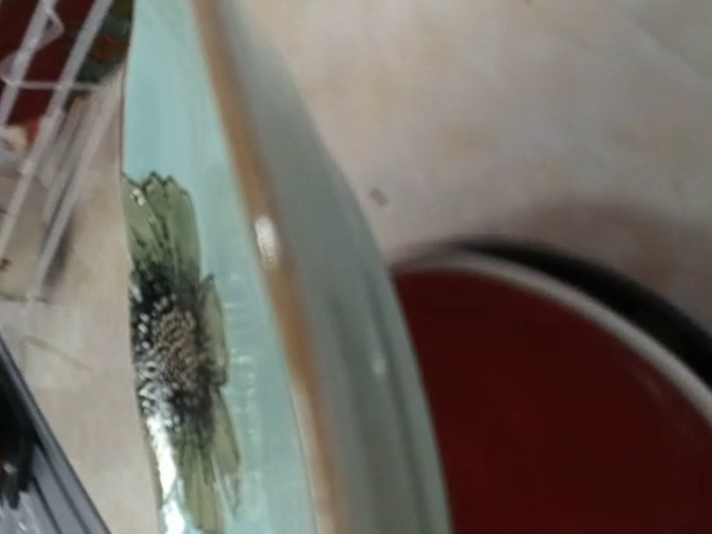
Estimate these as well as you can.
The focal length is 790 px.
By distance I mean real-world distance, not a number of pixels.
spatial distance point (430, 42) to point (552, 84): 2 inches.
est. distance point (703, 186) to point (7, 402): 24 inches.
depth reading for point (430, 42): 10 inches.
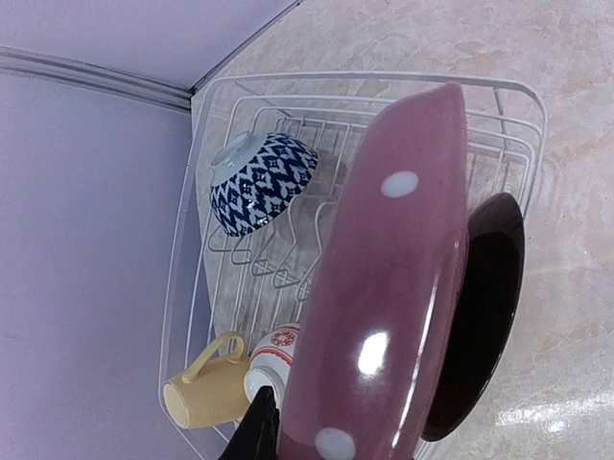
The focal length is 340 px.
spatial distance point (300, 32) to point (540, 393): 19 inches.
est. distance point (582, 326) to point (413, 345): 9 inches.
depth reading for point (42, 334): 13 inches.
